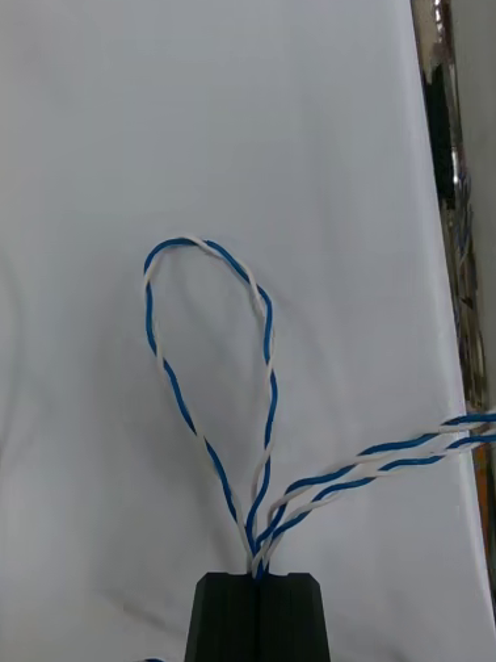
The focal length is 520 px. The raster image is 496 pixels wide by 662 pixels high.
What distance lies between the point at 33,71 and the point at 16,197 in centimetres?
2.4

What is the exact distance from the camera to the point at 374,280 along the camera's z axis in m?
0.113

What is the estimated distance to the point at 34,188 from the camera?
0.349 feet

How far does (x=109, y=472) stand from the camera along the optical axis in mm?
124

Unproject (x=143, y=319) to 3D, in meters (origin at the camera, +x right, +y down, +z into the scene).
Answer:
(-0.023, -0.002, 0.114)

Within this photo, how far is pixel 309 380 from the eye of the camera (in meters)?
0.119

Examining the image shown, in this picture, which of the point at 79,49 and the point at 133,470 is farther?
the point at 133,470

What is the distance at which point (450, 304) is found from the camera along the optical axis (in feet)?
0.378

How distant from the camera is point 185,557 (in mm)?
131

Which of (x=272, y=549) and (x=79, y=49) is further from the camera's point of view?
(x=272, y=549)

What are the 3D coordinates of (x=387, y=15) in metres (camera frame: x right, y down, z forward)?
(0.027, -0.062, 0.100)

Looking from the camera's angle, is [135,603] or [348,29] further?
[135,603]

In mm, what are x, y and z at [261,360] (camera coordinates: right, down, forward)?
(3, 7, 117)

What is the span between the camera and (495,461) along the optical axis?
0.121 metres

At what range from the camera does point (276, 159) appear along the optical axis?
4.19 inches

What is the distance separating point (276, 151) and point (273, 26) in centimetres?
2.3

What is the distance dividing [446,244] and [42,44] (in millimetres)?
91

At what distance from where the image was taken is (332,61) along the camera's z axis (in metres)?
0.102

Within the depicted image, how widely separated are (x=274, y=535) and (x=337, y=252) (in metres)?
0.071

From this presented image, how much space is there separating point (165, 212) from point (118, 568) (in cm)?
8.9

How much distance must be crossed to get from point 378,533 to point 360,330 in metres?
0.054
